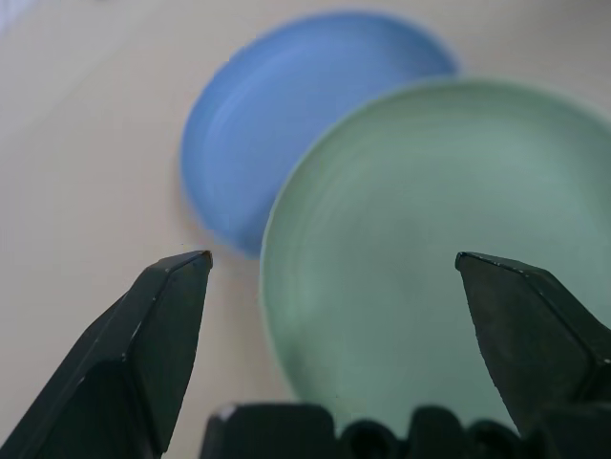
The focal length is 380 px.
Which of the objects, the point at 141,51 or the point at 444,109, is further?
the point at 141,51

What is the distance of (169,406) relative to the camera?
73mm

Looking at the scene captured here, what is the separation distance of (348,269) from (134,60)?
296mm

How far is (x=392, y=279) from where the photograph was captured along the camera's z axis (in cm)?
18.6

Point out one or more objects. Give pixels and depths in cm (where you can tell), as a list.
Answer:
- green plate (430, 250)
- blue plate (285, 116): 26.4 cm

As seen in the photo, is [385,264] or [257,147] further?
[257,147]

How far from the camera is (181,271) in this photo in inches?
3.21

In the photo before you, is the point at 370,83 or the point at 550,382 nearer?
the point at 550,382

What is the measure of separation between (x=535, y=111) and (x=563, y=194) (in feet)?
0.14

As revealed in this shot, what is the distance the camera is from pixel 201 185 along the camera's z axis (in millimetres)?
249

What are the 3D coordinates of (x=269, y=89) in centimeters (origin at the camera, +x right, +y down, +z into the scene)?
(-2.5, -10.4, 27.5)

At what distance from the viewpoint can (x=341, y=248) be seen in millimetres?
194

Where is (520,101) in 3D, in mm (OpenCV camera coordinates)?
(103, -62, 179)

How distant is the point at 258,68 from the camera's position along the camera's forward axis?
277 millimetres

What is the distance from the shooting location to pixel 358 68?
258 millimetres

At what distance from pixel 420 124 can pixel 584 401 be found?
15.4 cm

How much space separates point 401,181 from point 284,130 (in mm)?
99

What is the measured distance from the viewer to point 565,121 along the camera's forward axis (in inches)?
6.95
